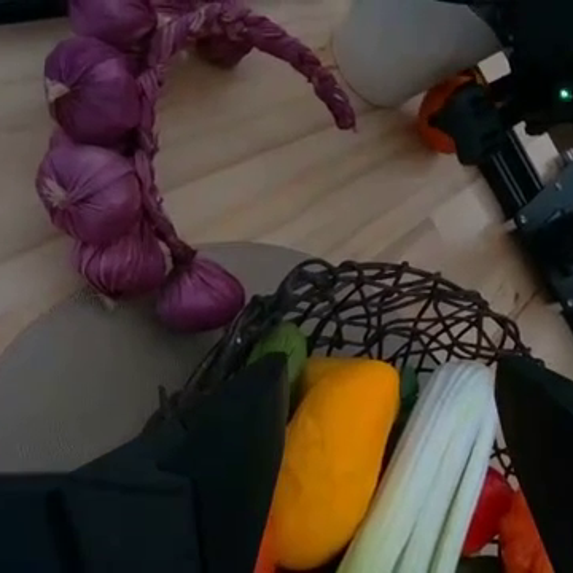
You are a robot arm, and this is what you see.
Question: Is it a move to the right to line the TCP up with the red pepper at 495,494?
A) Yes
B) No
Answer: A)

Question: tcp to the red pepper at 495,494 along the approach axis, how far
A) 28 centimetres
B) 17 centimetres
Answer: B)

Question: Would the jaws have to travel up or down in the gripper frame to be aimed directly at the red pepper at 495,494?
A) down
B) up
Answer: A)

